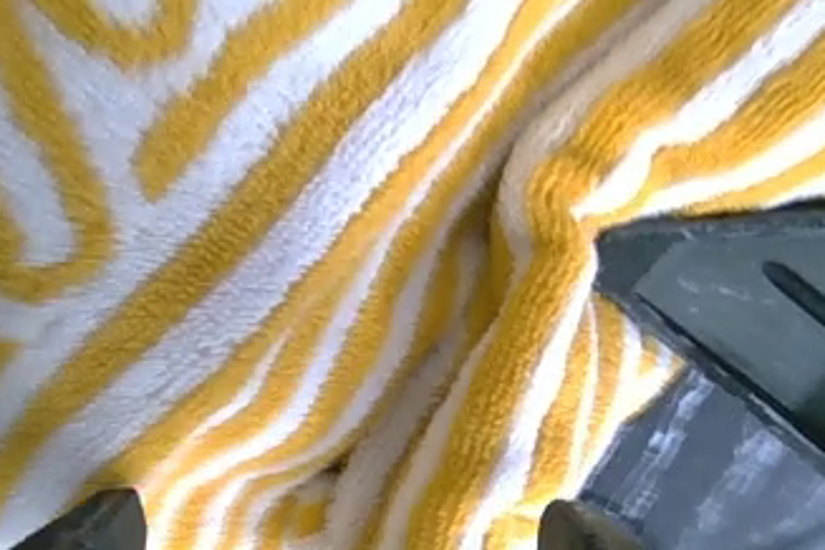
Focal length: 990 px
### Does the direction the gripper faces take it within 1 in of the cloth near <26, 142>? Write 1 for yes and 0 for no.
0

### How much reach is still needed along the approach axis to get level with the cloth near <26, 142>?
3 cm.

